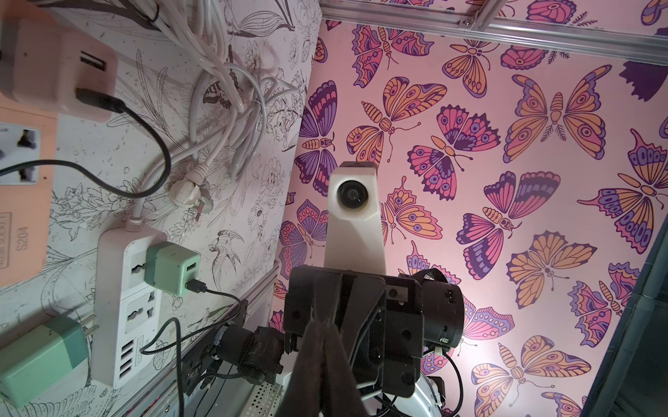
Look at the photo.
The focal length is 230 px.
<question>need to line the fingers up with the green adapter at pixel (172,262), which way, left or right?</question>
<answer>Left.</answer>
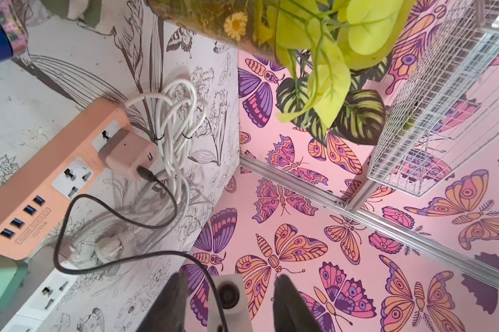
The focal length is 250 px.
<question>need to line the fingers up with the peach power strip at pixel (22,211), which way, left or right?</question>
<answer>Left.</answer>
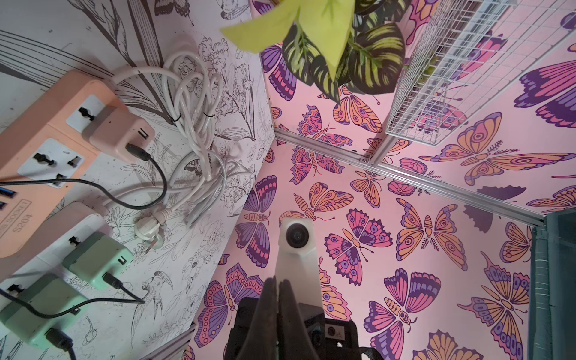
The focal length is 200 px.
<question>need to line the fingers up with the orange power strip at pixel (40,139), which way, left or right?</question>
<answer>Left.</answer>
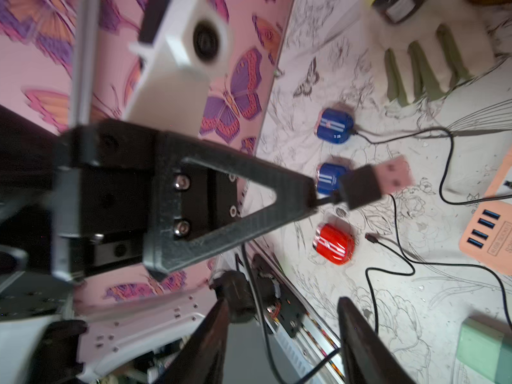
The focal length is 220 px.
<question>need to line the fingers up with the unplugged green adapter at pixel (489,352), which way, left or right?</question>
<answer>Right.</answer>
